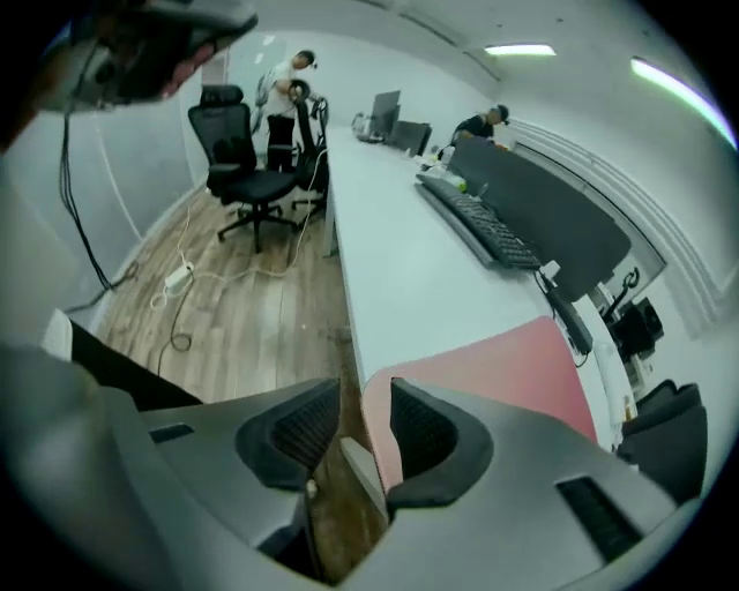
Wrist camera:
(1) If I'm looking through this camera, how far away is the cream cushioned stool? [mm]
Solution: cream cushioned stool not visible
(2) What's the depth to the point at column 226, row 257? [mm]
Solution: 1082 millimeters
